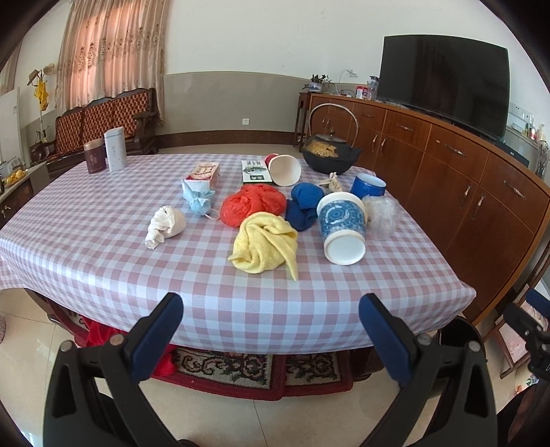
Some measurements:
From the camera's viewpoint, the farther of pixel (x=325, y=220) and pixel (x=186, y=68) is pixel (x=186, y=68).
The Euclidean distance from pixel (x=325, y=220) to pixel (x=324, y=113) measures 76.3 in.
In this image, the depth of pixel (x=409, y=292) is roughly 8.8 in.
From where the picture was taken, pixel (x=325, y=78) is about 78.2 in away.
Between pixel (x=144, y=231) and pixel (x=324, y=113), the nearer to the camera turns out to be pixel (x=144, y=231).
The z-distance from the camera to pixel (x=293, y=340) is 9.0 in.
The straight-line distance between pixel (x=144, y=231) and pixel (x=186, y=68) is 103.1 in.
